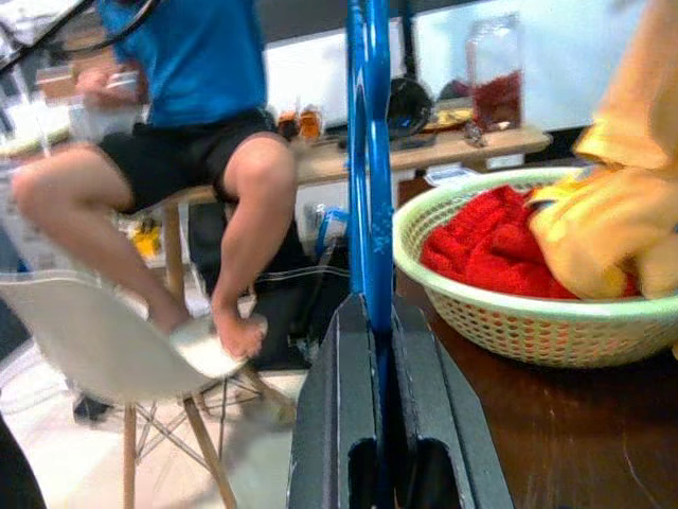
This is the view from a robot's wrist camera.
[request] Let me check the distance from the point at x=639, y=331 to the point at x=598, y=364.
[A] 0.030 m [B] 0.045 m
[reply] B
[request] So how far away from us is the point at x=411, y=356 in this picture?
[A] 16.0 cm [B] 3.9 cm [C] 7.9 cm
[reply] C
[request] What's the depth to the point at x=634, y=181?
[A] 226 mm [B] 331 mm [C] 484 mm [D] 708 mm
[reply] B
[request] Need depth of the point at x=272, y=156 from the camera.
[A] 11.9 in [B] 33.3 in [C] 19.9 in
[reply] B
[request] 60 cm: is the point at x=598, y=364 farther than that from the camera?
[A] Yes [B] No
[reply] B
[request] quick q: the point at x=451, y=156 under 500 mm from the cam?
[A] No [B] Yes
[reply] A
